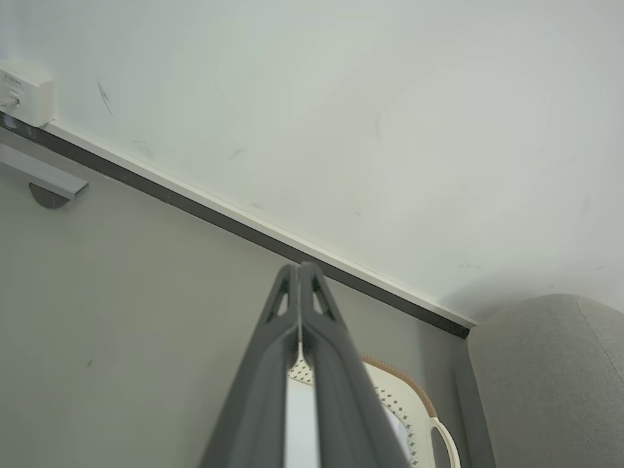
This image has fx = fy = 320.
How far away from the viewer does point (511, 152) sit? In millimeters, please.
572 millimeters.
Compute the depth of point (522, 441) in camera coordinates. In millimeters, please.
499 millimeters.
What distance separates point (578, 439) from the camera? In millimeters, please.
436 millimeters.
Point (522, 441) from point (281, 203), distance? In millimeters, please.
600 millimeters.
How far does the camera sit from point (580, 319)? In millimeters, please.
549 millimeters.
